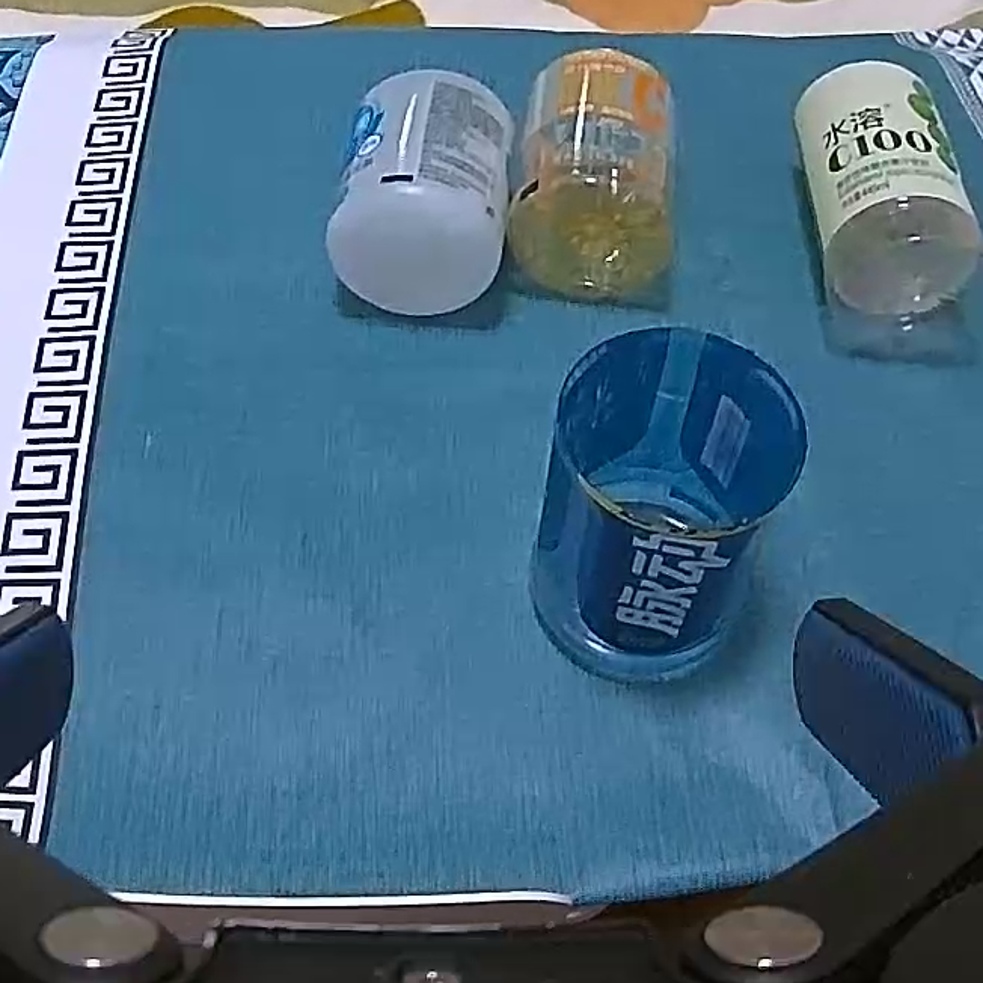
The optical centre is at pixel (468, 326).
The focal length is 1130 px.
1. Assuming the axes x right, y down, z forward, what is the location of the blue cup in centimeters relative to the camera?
(6.9, 2.7, 31.9)
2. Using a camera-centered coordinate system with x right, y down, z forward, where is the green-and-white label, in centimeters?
(16.3, -8.8, 39.5)
